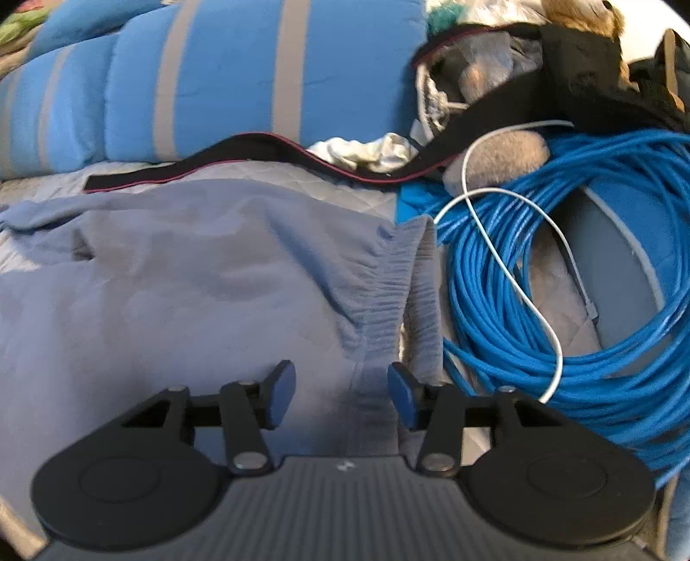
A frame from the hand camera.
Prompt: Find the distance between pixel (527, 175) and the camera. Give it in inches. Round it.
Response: 10 in

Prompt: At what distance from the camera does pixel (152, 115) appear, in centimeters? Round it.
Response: 43 cm

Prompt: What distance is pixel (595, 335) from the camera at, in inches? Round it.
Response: 9 in

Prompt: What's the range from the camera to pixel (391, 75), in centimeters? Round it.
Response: 38 cm

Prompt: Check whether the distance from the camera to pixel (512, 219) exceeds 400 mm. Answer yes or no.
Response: No

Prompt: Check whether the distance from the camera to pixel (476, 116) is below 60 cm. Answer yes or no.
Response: Yes

